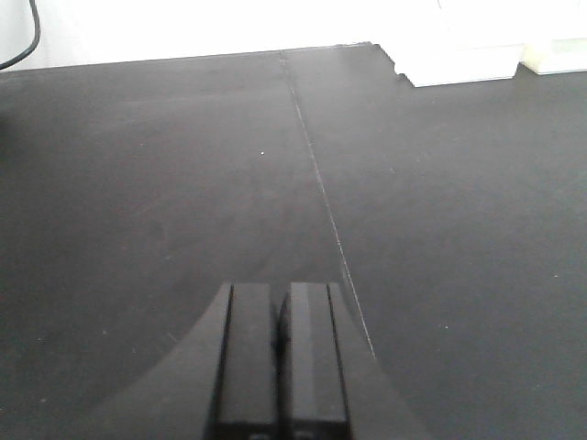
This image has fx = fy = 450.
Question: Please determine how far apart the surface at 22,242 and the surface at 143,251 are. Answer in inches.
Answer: About 4.0 inches

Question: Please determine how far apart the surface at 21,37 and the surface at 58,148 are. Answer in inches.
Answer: About 12.4 inches

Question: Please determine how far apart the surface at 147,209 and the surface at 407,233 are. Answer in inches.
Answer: About 8.7 inches

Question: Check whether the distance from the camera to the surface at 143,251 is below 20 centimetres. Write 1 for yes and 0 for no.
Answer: 0

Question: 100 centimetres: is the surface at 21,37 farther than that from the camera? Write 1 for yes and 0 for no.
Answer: 0

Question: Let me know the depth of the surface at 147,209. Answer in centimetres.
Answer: About 39.8 centimetres

